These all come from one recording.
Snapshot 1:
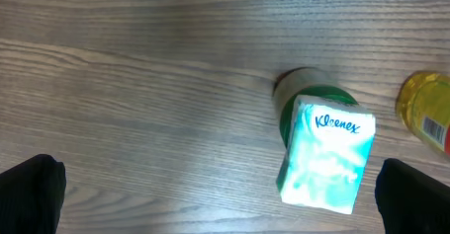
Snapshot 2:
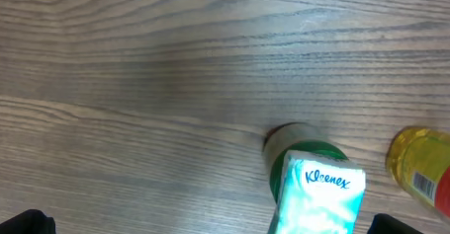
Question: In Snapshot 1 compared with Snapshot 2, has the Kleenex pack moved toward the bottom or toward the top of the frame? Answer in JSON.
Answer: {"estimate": "toward the top"}

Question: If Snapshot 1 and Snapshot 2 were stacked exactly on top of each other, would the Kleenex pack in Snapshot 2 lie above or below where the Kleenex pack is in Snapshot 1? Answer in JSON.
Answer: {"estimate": "below"}

